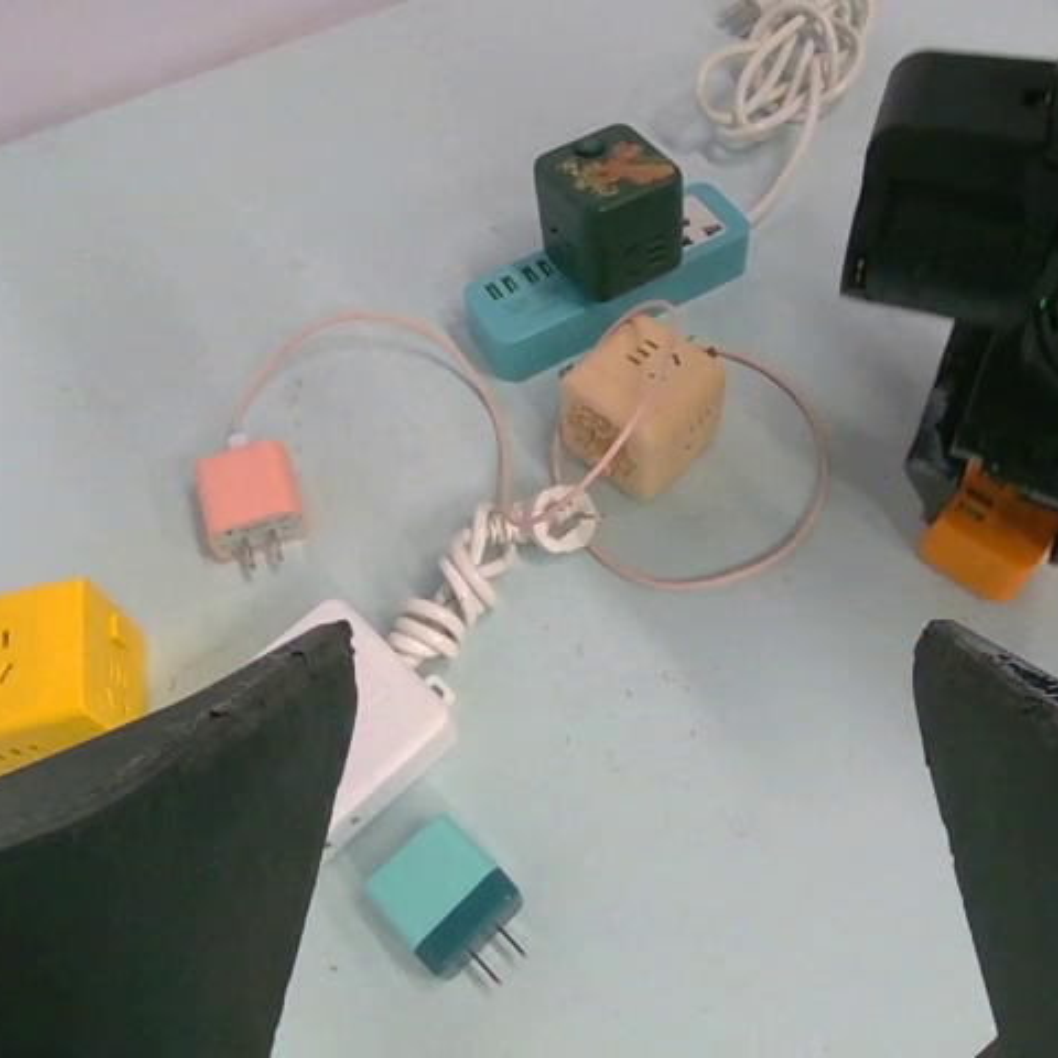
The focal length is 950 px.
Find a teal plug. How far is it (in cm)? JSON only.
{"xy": [446, 893], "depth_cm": 34.5}
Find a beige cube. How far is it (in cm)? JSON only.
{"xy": [633, 362], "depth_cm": 43.3}
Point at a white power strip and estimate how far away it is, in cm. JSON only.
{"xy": [406, 728], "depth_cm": 37.1}
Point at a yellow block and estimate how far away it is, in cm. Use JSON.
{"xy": [29, 666], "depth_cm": 34.9}
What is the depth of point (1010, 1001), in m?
0.111
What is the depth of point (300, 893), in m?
0.126
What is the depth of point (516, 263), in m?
0.496
